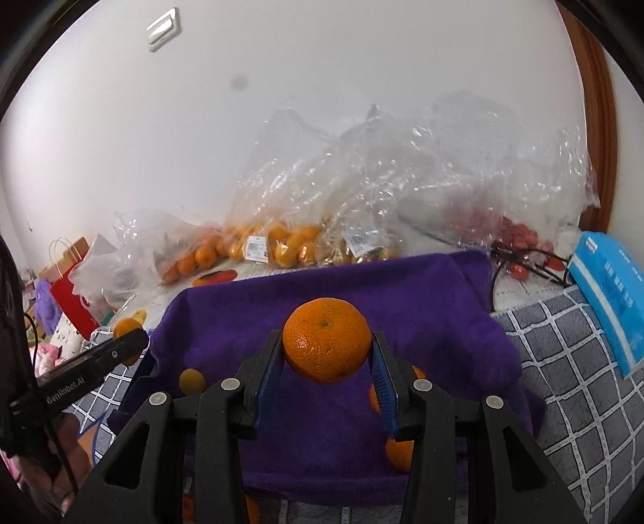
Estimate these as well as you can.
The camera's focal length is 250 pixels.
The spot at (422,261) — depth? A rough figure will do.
24 centimeters.
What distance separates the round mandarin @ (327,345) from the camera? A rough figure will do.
10 centimeters.
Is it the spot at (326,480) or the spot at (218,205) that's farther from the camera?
The spot at (218,205).
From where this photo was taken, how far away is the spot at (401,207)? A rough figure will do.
26 centimeters.
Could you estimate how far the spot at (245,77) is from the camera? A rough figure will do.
29 centimeters.
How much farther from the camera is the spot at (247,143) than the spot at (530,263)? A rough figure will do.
14 centimeters.
